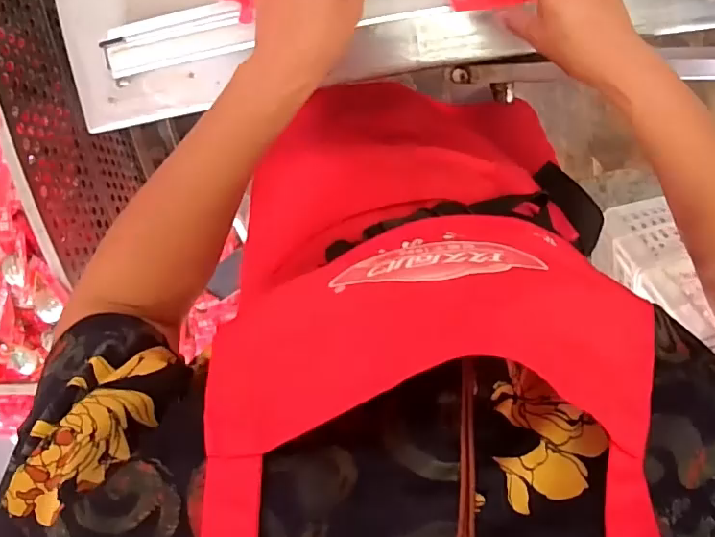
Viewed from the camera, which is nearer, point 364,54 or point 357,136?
point 364,54

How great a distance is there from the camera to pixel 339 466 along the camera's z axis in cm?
23.5

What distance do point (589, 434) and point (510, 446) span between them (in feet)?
0.131

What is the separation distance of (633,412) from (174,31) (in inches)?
18.10

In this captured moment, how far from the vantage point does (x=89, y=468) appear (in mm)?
245

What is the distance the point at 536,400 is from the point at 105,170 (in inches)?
29.25

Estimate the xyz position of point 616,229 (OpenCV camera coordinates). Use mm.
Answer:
(684, -81, 1461)

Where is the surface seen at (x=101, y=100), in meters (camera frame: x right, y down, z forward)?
(-0.262, -0.162, 0.543)

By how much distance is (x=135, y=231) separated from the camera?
1.212 ft

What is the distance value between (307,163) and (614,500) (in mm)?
457

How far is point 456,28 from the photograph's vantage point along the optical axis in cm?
51.5

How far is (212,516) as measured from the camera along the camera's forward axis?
0.218 meters

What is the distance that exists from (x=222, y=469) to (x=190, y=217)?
0.185 m

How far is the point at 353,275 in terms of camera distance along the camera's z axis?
1.018 ft

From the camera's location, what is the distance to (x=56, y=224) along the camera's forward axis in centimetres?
65.9

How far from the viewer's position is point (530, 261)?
0.985ft

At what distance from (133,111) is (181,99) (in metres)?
0.055

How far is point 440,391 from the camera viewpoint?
0.832 feet

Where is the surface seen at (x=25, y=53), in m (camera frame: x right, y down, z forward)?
(-0.407, -0.243, 0.601)
